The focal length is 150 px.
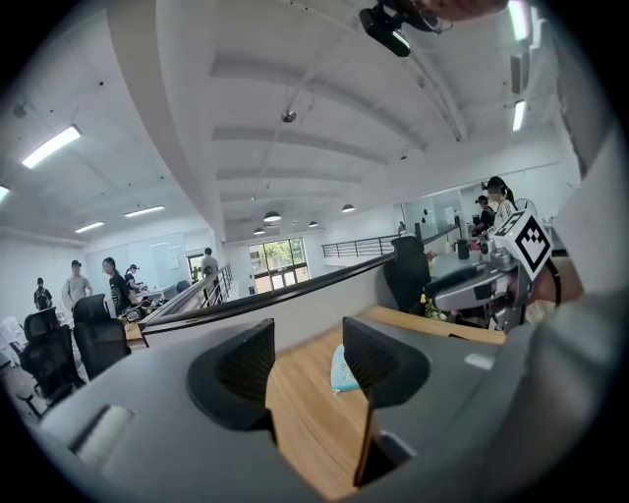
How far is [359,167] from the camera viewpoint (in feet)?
16.745

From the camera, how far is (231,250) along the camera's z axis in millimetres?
7187

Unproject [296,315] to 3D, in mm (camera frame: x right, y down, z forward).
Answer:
(-68, 330, 688)

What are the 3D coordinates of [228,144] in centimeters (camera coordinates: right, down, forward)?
(-182.8, -233.5, 267.1)

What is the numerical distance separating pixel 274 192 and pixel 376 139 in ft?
13.203

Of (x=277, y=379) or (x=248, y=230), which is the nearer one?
(x=277, y=379)

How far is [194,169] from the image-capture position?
1226 mm

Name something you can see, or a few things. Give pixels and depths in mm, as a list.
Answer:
- pouch (340, 370): 427 mm

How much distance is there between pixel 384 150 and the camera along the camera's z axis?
4.087 metres

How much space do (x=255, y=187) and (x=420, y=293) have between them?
5375 mm

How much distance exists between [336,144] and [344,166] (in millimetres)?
1373

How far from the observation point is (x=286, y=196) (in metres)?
6.054

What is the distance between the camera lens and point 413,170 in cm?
429.6

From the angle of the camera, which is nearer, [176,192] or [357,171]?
[176,192]

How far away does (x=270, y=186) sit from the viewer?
503.1 cm

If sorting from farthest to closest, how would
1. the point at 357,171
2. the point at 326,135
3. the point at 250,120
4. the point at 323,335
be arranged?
the point at 357,171 > the point at 326,135 > the point at 250,120 > the point at 323,335

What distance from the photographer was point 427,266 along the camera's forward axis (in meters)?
1.030

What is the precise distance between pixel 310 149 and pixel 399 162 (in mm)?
3492
